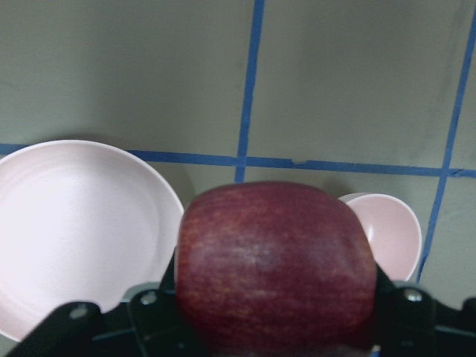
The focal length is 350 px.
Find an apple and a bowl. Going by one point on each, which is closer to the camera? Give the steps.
Apple: at (277, 271), depth ≈ 10.6 cm
Bowl: at (90, 222), depth ≈ 32.8 cm
Comparison: 10.6 < 32.8
Answer: apple
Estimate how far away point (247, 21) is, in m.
0.323
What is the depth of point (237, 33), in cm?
32.4
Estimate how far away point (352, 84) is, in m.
0.358
